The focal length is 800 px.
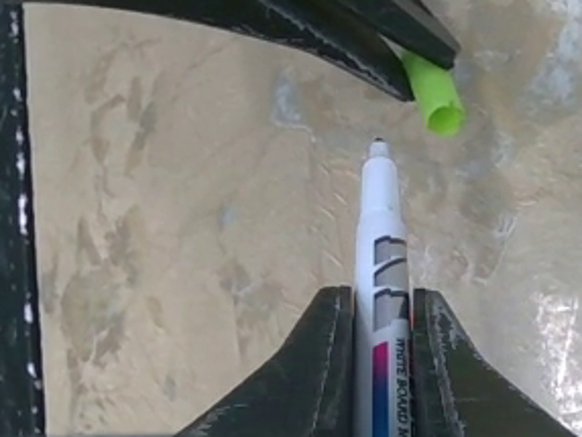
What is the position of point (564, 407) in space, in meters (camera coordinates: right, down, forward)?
(0.078, 0.054, 0.221)

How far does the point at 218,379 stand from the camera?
297 mm

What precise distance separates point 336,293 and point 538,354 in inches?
4.44

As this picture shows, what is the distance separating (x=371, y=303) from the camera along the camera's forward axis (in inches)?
5.32

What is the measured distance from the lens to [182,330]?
1.018 feet

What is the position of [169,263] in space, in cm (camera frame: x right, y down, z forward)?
(-4.6, 1.7, 31.8)

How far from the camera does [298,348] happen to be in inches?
4.37

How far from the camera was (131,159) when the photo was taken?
33.8 centimetres

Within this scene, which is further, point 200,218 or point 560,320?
point 200,218

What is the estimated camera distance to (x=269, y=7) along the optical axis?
0.19 m

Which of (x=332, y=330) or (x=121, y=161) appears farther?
(x=121, y=161)

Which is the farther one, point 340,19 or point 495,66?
point 495,66

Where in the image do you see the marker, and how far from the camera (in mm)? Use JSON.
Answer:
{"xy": [387, 383], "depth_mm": 119}

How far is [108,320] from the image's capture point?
33.4cm

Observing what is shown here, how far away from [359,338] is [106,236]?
0.750ft

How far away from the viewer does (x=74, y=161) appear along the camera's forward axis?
358 mm

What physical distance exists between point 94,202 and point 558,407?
21.0 centimetres

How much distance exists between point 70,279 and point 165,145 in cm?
7.3
